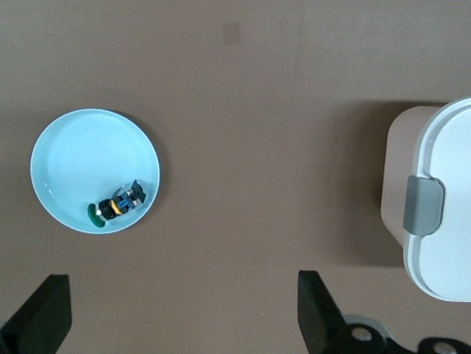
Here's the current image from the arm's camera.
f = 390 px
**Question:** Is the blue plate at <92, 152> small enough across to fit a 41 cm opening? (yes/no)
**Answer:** Yes.

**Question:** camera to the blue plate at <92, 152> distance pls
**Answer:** 55.1 cm.

